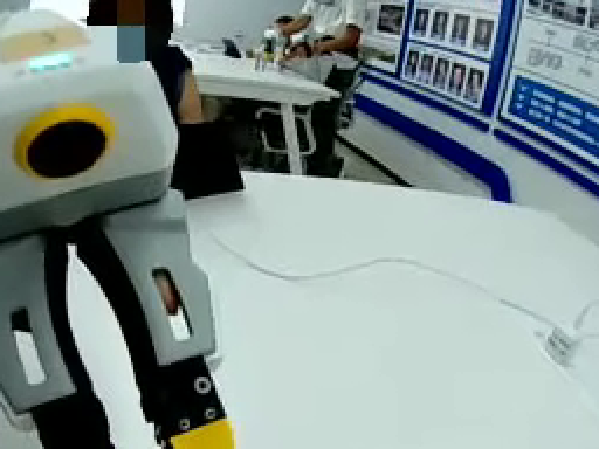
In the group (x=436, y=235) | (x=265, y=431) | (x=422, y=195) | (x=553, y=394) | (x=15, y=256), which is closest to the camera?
(x=15, y=256)

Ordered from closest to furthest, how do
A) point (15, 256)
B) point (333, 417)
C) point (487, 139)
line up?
1. point (15, 256)
2. point (333, 417)
3. point (487, 139)

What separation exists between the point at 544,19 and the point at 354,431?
282.1cm

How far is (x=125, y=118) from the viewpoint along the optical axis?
0.129 metres

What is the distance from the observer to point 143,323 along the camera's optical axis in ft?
0.498

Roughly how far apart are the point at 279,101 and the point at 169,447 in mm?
2201

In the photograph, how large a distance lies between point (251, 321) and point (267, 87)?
6.162 ft

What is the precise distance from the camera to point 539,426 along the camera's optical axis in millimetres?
410

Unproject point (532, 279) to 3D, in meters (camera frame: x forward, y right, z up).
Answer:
(0.734, 0.381, -0.071)

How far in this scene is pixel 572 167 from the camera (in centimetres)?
233.9

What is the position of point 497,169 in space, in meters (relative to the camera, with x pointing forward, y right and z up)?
(2.905, 1.243, 0.373)

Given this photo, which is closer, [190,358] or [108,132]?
[108,132]

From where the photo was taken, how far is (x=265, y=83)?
2.184 m

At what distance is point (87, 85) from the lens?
4.55 inches

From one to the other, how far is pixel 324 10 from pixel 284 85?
2.518 feet

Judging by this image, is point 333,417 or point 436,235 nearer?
point 333,417

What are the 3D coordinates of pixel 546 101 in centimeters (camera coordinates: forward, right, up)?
(247.1, 140.6, 72.1)

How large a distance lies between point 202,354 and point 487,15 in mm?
3272

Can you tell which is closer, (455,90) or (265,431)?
(265,431)

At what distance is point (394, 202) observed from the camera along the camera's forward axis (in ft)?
2.955

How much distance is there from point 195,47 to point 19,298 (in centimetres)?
369.9

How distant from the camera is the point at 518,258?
80.4 centimetres

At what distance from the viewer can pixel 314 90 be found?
7.417ft
